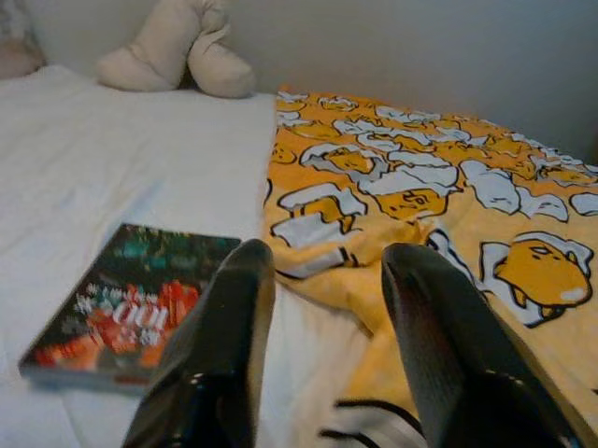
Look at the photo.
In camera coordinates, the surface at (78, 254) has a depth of 17 inches.
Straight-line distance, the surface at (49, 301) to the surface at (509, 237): 22 inches.
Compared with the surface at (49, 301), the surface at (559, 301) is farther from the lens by 3 inches.
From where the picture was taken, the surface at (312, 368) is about 13 inches away.
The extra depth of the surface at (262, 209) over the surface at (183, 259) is 5 inches.
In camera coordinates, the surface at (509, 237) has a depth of 21 inches.
